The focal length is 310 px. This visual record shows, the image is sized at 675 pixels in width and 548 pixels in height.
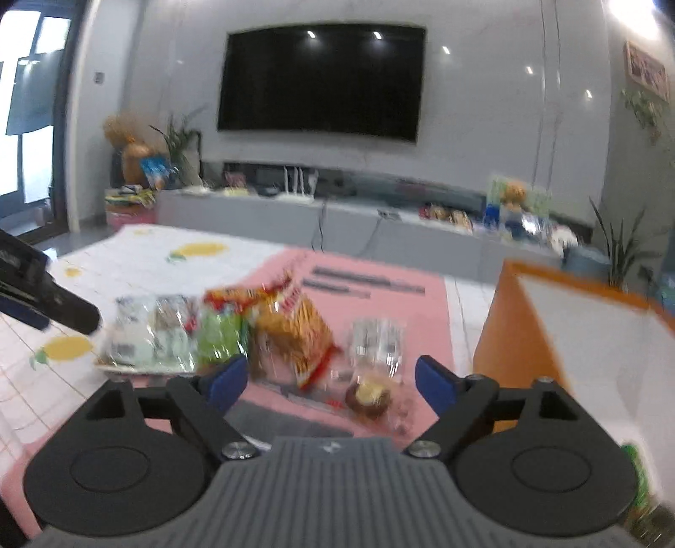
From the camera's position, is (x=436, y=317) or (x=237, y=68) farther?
(x=237, y=68)

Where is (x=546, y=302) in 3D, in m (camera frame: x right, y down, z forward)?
(0.213, 0.018, 0.265)

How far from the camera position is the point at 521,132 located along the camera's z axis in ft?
4.437

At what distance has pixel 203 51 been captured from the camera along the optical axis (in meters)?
1.598

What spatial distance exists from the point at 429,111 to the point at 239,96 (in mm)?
1108

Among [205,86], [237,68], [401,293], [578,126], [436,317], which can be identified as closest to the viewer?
[436,317]

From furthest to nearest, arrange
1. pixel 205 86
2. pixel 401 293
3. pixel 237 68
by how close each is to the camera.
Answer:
1. pixel 205 86
2. pixel 237 68
3. pixel 401 293

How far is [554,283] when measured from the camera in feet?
0.850

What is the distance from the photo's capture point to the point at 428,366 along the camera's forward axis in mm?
118

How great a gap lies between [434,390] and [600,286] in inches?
10.80

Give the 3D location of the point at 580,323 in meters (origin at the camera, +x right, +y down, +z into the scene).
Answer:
(0.259, 0.041, 0.256)

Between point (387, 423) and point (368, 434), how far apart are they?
0.019 meters

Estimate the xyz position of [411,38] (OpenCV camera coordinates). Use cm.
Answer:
(40.5, -128.5, 124.2)

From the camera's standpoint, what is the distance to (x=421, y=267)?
1.527 meters

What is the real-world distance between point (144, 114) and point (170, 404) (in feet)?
8.877

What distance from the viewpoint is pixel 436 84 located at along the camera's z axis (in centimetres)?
137.8

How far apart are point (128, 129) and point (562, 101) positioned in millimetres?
2968

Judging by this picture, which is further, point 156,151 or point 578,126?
point 156,151

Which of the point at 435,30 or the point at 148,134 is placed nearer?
the point at 435,30

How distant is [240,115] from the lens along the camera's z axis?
164.5cm

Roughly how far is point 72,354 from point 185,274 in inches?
9.02

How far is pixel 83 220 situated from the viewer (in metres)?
1.985

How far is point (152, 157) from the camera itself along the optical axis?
1.833m
